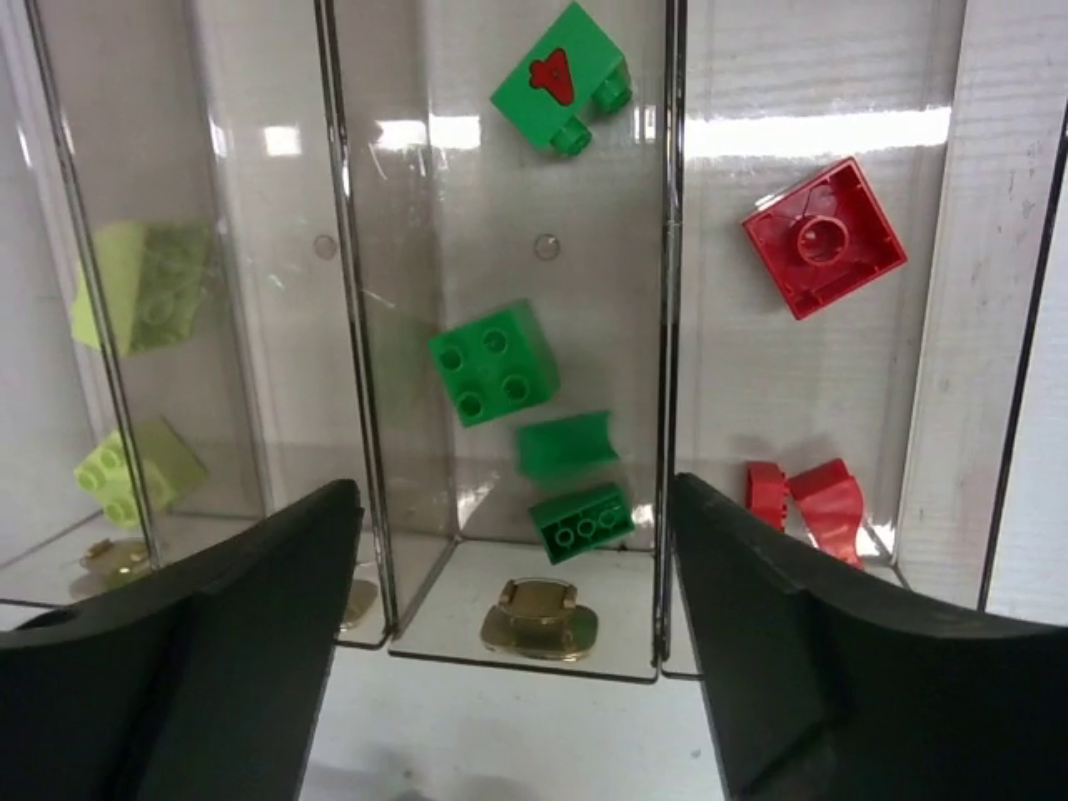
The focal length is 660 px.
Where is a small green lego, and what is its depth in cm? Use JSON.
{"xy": [573, 70], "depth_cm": 16.7}
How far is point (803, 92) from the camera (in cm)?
18.8
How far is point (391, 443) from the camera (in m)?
0.19
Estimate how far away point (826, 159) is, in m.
0.19
